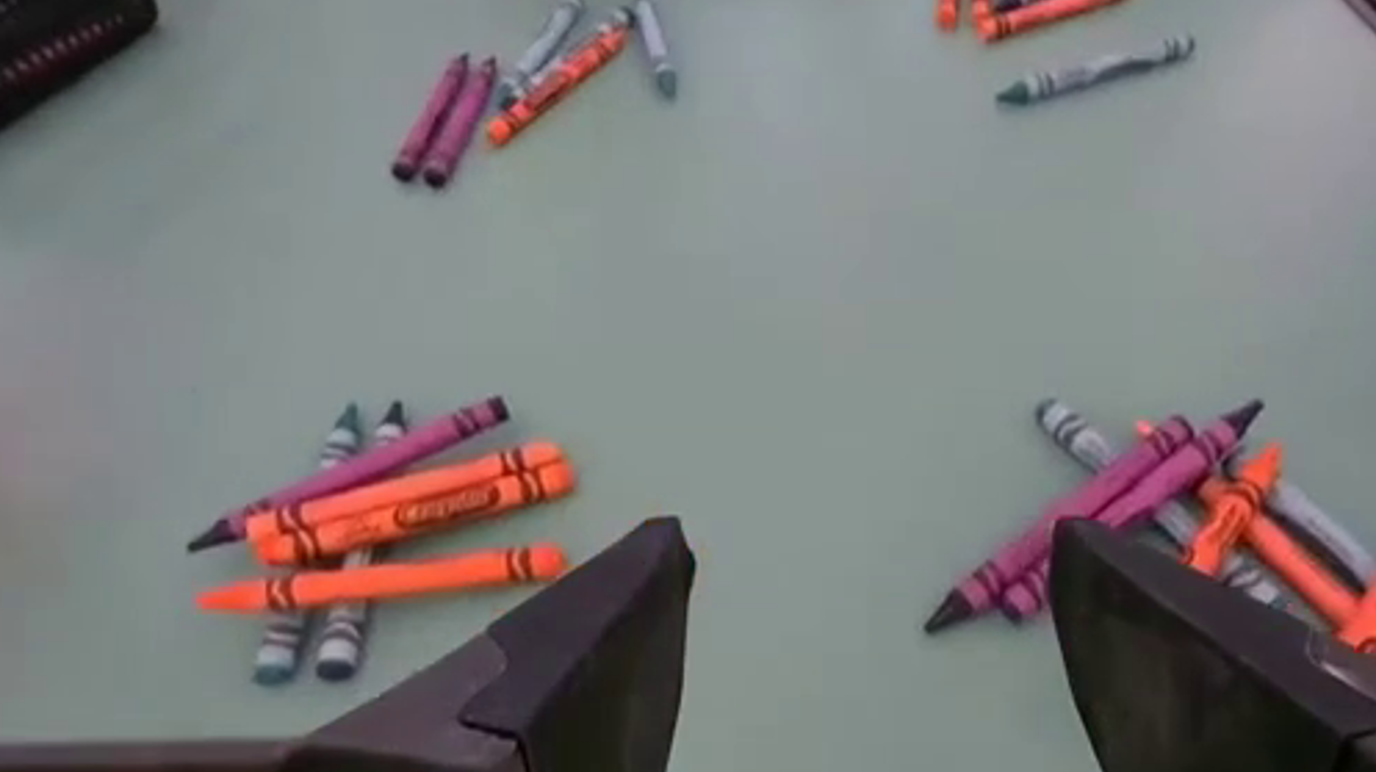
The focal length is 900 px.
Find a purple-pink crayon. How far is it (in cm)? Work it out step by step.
Position in the image: (1020, 552)
Edge pixels: (929, 633), (1183, 419)
Span in pixels = √((1183 − 929)² + (633 − 419)²) = 332 px
Actual span ≈ 9.4 cm
Distance = focal length × actual span / span in pixels = 900 × 9.4 / 332 = 25.5 cm
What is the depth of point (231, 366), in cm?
31.1
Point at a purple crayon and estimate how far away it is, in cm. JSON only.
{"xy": [480, 416], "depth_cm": 27.4}
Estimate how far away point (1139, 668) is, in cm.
8.4
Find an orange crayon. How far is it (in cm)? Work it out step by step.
Position in the image: (308, 590)
Edge pixels: (197, 601), (566, 560)
Span in pixels = √((566 − 197)² + (601 − 560)²) = 371 px
Actual span ≈ 9.7 cm
Distance = focal length × actual span / span in pixels = 900 × 9.7 / 371 = 23.5 cm
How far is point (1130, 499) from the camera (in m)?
0.24
